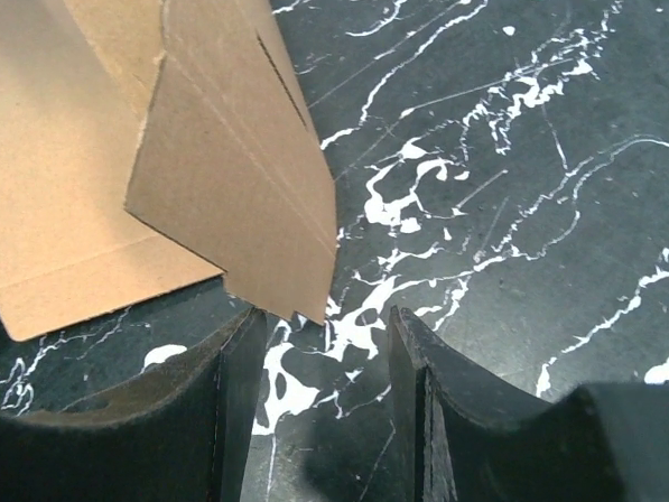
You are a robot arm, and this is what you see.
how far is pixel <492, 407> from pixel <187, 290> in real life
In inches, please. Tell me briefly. The real-world distance between pixel <187, 290> and pixel <492, 407> is approximately 6.5 inches.
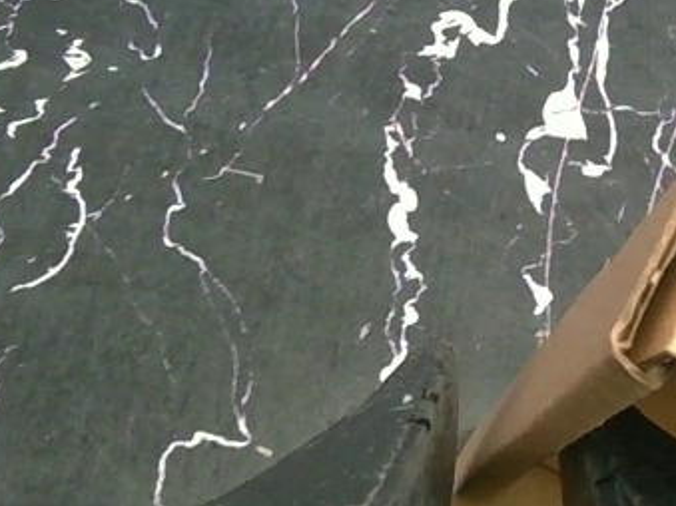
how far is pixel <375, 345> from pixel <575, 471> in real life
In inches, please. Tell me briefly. The real-world distance between pixel <575, 471> and pixel <375, 345> is approximately 4.2 inches.
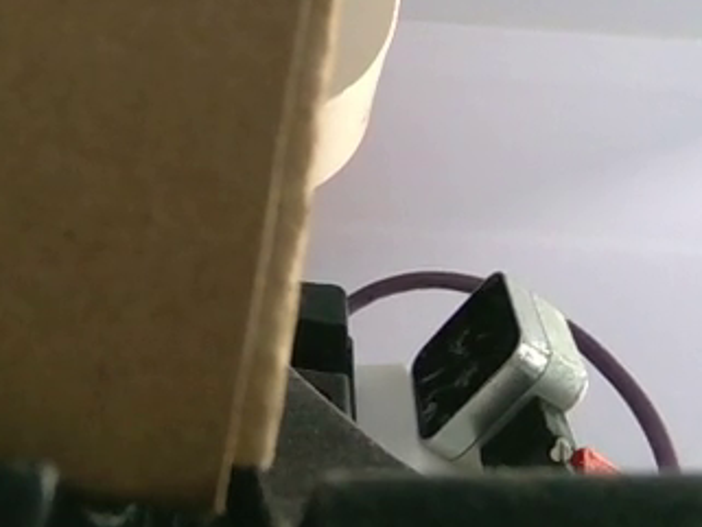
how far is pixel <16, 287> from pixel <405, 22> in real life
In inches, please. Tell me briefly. The real-world distance between pixel <405, 22> and pixel <16, 287> is approximately 36.5 inches.
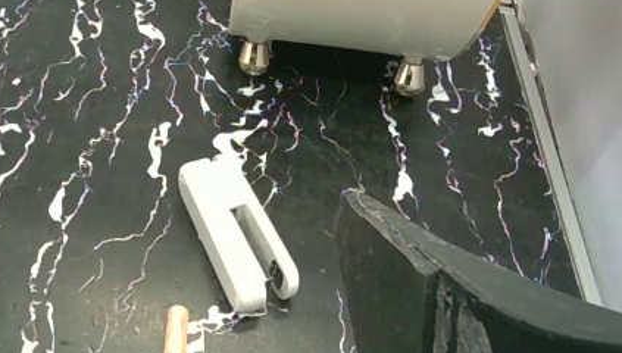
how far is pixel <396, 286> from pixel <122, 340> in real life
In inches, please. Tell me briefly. The real-world distance between pixel <122, 340> and pixel <396, 286> is approximately 11.2 inches.
